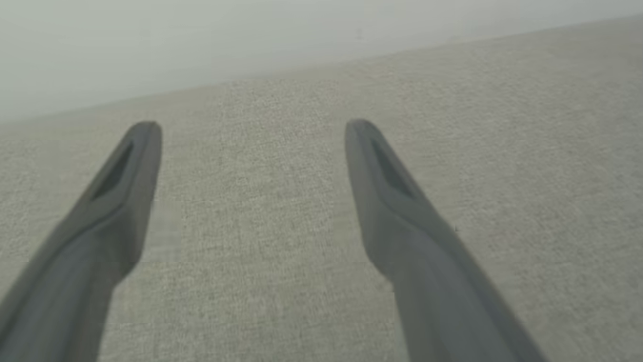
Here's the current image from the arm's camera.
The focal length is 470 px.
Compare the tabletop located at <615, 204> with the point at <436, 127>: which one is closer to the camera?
The tabletop located at <615, 204>
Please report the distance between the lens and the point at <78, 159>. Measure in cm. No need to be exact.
30 cm
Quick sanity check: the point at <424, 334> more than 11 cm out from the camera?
Nope
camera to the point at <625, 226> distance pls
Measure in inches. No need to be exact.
9 in
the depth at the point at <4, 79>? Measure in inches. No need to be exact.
20 in
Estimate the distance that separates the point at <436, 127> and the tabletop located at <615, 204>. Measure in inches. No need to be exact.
4 in
